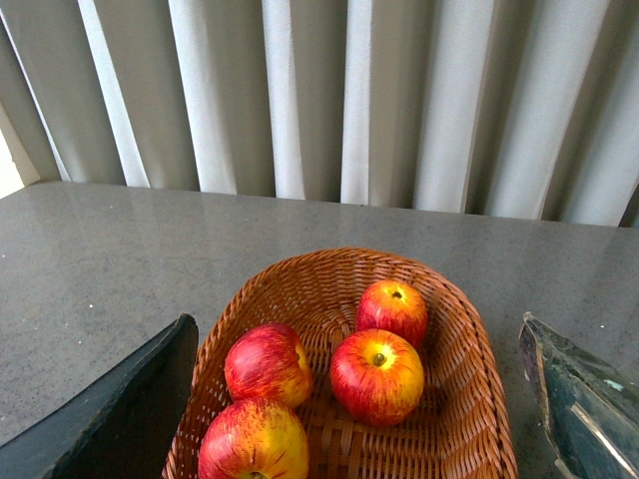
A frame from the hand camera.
move to the apple basket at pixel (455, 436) in tool frame	Right 97 mm, down 212 mm, forward 113 mm.
